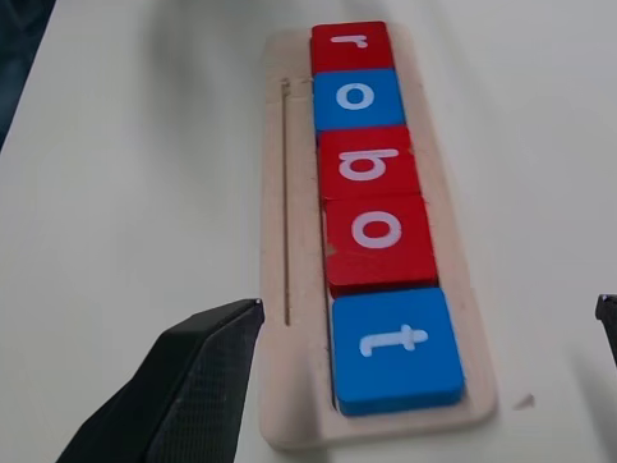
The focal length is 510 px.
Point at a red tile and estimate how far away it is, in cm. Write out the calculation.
Position in the image: (364, 161)
Opposite edges: (320, 166), (414, 159)
Apparent span = √((414 - 320)² + (166 - 159)²) = 94 px
True span ≈ 3.2 cm
Distance from the camera = focal length · true span / apparent span = 510 · 3.2 / 94 = 17.4 cm
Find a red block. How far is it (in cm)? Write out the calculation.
Position in the image: (378, 238)
Opposite edges: (325, 249), (429, 237)
Apparent span = √((429 - 325)² + (249 - 237)²) = 105 px
True span ≈ 3.2 cm
Distance from the camera = focal length · true span / apparent span = 510 · 3.2 / 105 = 15.5 cm
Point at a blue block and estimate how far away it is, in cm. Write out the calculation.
Position in the image: (397, 363)
Opposite edges: (334, 358), (456, 344)
Apparent span = √((456 - 334)² + (358 - 344)²) = 123 px
True span ≈ 3.3 cm
Distance from the camera = focal length · true span / apparent span = 510 · 3.3 / 123 = 13.7 cm
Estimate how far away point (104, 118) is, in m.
0.195
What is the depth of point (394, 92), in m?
0.187
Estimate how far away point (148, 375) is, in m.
0.068
